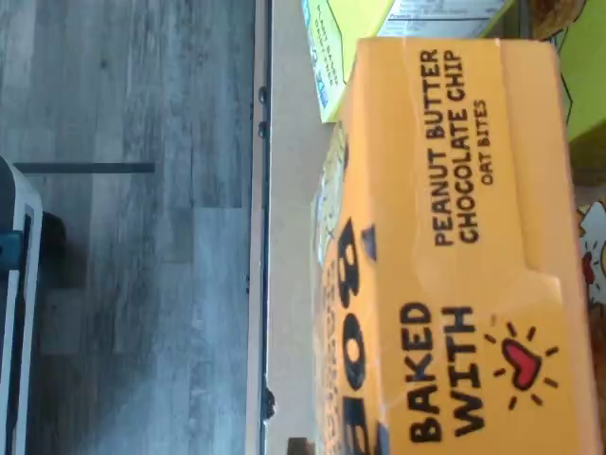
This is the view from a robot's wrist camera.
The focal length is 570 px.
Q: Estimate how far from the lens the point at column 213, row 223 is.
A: Estimated at 1002 mm.
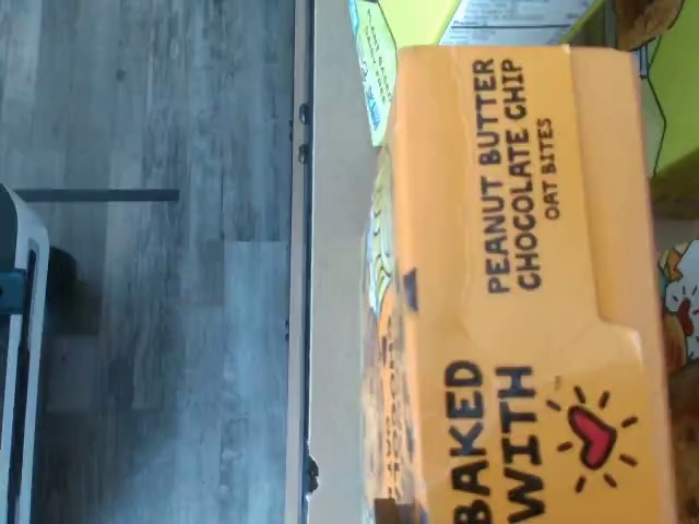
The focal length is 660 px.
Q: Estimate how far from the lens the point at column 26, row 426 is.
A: Estimated at 669 mm.
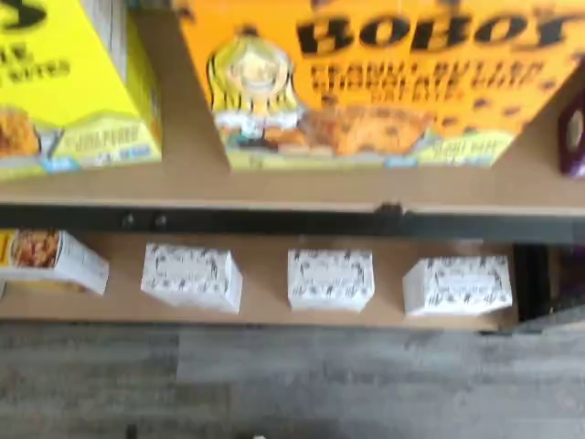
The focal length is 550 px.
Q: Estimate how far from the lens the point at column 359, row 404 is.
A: Estimated at 972 mm.
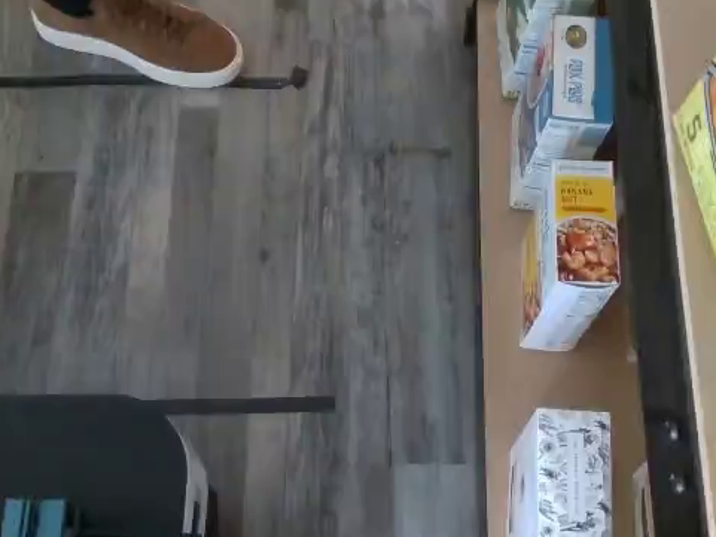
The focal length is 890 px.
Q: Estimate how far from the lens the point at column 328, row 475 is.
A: Estimated at 1019 mm.
